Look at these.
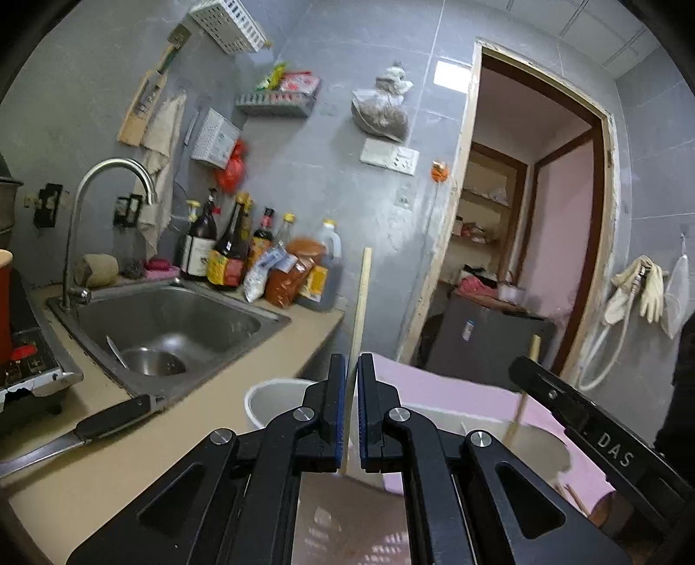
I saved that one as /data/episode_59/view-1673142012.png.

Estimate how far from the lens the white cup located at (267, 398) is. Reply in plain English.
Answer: The white cup located at (267, 398) sits about 12.0cm away.
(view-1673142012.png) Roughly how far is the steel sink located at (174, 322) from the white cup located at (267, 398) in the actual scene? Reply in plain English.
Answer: 59.2cm or so.
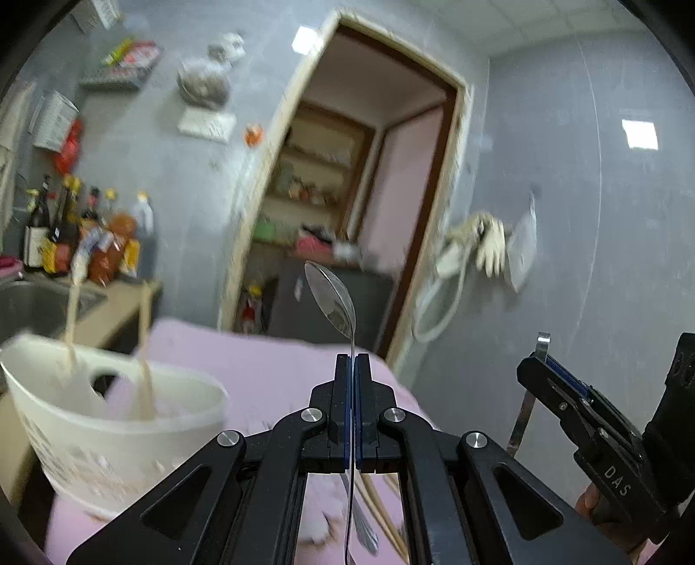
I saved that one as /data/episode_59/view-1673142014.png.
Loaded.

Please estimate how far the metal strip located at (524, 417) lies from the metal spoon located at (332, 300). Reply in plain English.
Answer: 13.6cm or so.
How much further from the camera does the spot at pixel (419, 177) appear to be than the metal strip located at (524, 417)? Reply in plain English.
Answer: The spot at pixel (419, 177) is 132.2cm farther back.
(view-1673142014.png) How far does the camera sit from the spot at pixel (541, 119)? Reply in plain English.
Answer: Depth: 68.6cm.
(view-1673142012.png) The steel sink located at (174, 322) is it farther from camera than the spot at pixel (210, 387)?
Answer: yes
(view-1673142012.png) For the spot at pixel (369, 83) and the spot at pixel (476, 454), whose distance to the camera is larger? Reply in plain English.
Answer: My answer is the spot at pixel (369, 83).
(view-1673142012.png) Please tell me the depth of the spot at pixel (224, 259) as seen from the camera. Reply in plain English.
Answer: The spot at pixel (224, 259) sits about 61.9cm away.
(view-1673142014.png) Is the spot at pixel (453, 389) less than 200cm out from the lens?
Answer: yes
